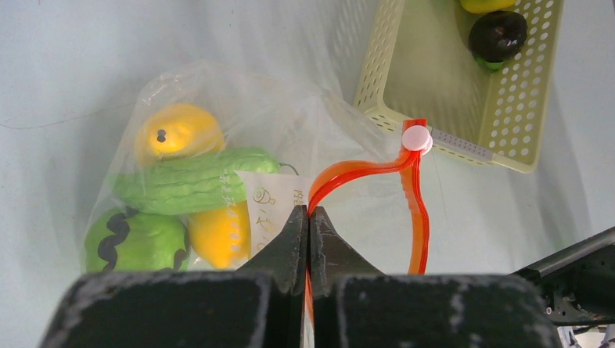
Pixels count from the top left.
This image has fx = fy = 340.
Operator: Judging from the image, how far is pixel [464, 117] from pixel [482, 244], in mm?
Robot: 171 millimetres
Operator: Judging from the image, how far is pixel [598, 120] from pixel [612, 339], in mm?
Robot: 340 millimetres
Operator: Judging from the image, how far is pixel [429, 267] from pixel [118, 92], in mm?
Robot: 396 millimetres
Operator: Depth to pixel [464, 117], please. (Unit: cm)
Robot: 44.0 centimetres
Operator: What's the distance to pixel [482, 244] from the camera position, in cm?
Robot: 44.3 centimetres
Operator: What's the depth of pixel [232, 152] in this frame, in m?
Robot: 0.262 metres
